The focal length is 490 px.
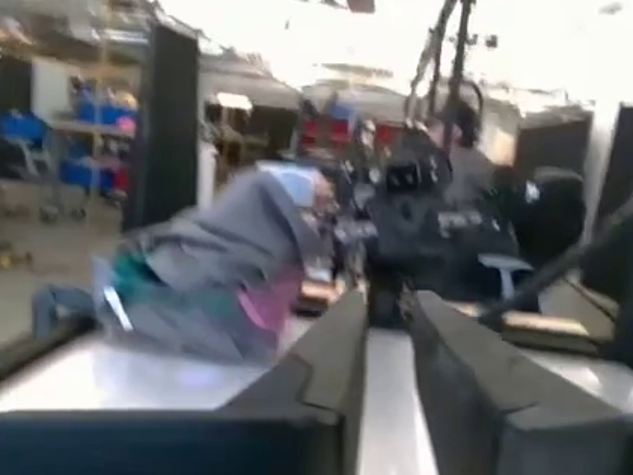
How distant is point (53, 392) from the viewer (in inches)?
19.79

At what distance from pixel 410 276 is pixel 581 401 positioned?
2.263 feet

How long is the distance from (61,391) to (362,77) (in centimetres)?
458.5

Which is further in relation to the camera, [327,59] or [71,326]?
[327,59]

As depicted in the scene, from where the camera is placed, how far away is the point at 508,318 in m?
0.78

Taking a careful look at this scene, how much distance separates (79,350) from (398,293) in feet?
1.40

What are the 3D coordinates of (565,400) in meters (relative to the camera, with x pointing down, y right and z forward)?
(0.020, 0.031, 0.059)

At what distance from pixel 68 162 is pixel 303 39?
257.3 centimetres

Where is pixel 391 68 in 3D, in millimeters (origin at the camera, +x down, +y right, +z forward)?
(-1625, 721, 4629)

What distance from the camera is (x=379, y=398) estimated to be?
53.7cm

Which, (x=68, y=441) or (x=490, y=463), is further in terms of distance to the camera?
(x=490, y=463)

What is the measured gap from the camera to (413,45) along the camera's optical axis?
14.835ft

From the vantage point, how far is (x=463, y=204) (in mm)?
570

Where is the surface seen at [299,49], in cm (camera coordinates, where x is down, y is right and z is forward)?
(-183.3, -16.3, 473.2)

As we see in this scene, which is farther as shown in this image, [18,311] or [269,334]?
[18,311]

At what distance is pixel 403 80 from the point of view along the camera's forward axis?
15.242ft

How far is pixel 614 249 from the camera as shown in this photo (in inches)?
26.82

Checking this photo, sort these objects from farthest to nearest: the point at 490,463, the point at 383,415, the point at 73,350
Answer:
the point at 73,350 → the point at 383,415 → the point at 490,463

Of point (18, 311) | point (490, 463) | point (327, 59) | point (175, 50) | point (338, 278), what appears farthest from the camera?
point (327, 59)

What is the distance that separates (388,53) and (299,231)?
14.488 ft

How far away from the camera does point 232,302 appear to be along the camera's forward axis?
563 millimetres

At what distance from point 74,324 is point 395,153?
45.2cm

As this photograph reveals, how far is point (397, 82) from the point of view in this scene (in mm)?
4662
